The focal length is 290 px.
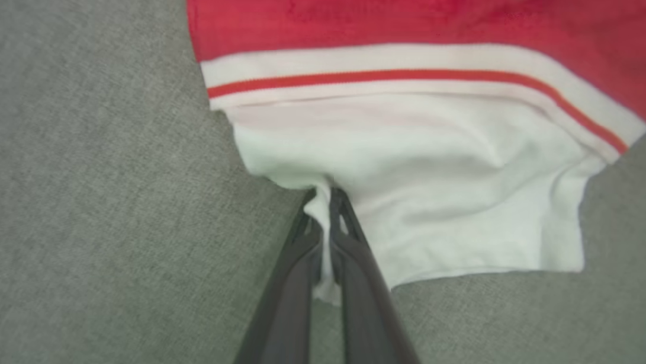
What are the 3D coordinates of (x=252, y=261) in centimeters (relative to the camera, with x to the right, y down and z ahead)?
(-2.7, 3.0, 10.8)

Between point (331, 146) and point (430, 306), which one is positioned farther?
point (430, 306)

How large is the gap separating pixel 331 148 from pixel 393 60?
1.66 inches

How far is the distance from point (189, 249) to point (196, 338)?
0.111 ft

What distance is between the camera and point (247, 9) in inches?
3.90

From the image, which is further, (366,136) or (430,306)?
(430,306)

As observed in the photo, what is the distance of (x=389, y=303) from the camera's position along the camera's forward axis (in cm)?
6.3

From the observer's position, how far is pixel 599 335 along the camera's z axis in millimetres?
132

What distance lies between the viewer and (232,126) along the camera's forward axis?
0.099 meters

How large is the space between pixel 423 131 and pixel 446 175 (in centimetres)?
1.9

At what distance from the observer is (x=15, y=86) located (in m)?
0.104

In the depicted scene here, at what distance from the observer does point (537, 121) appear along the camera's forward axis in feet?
0.341

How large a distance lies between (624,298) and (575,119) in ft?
0.317

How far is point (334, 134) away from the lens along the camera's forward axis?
0.097 m

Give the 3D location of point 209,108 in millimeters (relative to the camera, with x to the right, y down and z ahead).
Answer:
(-43, -28, 107)

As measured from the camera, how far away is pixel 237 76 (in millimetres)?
103

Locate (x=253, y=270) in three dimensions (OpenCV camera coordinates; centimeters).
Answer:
(-2.6, 3.3, 10.8)

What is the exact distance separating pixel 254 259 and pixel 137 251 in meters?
0.044

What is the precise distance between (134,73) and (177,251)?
70 mm

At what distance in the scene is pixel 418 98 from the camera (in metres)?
0.106
